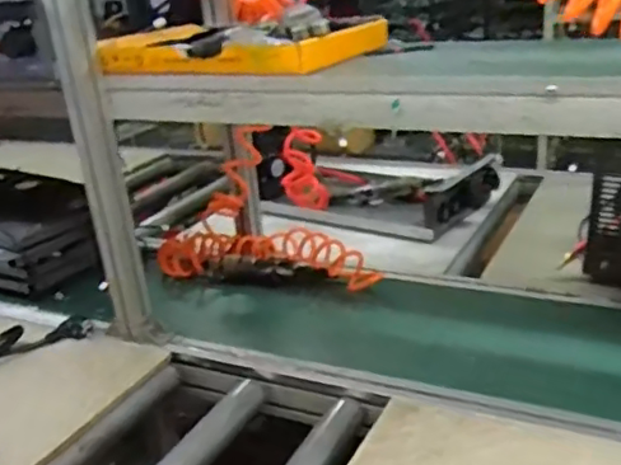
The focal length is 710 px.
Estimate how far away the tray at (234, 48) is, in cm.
99.5
